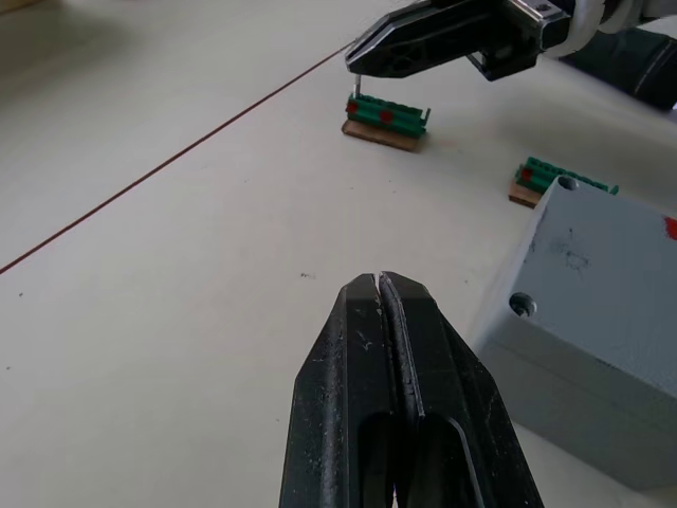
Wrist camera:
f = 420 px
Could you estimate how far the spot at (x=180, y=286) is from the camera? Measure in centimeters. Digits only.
17.4
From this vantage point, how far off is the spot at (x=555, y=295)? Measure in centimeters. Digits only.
12.0
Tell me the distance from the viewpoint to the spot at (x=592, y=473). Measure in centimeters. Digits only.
14.2
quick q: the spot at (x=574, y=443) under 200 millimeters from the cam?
yes
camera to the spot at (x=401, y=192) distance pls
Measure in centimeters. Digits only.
22.1
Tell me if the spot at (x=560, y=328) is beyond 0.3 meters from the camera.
no
